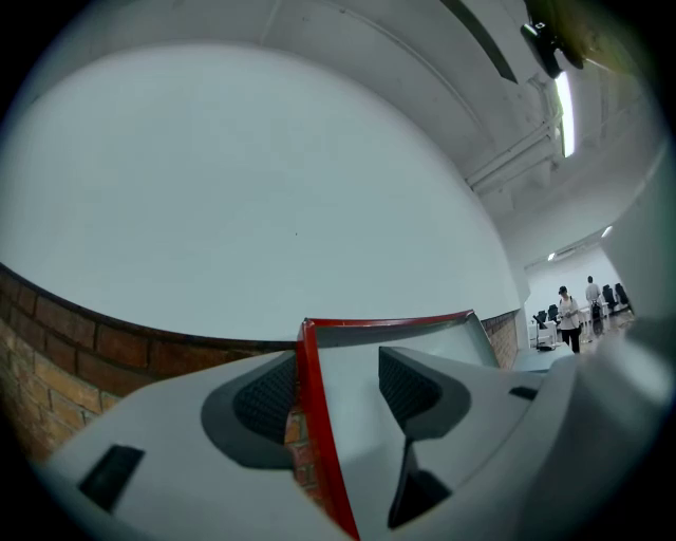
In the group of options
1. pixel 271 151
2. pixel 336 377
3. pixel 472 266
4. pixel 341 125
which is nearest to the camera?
pixel 336 377

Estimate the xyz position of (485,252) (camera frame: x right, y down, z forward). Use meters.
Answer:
(0.761, -0.097, 0.652)

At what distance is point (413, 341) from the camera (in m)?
0.180

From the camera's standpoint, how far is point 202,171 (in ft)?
0.396

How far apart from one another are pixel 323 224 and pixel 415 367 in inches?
6.26

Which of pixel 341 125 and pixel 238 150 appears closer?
pixel 238 150

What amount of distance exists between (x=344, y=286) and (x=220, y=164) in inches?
7.68

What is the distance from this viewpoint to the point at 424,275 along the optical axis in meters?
0.249

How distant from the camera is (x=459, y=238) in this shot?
436 millimetres

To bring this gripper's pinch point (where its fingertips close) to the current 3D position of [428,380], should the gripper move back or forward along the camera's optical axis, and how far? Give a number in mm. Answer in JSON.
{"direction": "back", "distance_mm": 59}

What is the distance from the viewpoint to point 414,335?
0.184 m

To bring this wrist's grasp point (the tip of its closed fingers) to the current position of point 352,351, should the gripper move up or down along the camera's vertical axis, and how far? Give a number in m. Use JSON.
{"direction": "down", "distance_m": 0.021}

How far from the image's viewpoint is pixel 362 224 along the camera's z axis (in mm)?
209

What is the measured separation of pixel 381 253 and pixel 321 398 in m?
0.178

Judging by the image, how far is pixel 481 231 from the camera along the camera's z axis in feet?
2.485

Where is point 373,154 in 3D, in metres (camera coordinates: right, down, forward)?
(0.079, -0.262, 0.309)

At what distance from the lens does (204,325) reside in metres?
0.094

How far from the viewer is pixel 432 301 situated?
0.240 m

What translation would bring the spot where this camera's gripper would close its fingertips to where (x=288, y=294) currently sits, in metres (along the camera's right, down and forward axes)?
(-0.051, -0.033, 0.025)

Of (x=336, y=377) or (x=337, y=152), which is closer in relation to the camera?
(x=336, y=377)

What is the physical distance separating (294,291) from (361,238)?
11.0 centimetres

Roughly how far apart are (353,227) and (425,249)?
166 millimetres

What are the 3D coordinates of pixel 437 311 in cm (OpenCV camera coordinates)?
(16.9, 6.9, 24.1)

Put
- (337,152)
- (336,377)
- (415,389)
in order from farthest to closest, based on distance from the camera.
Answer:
(337,152), (336,377), (415,389)

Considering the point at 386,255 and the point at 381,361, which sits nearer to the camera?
the point at 381,361

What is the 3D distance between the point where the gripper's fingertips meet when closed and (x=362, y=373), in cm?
5.2

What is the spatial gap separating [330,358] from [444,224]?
1.476 ft
